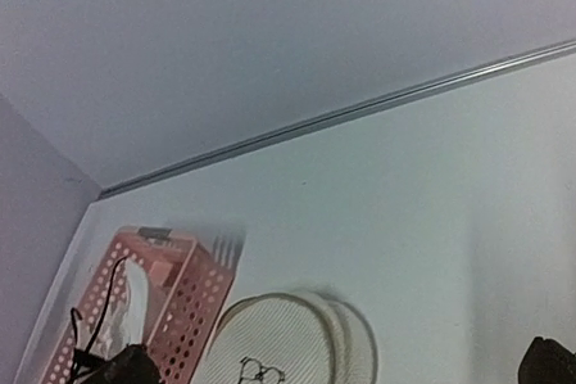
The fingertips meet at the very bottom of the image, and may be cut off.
Approach-axis distance from fingertips to the pink slotted basket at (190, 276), please. 29.9 cm
How far do the fingertips need to slide left or right to match up with the pink slotted basket? 17.0 cm left
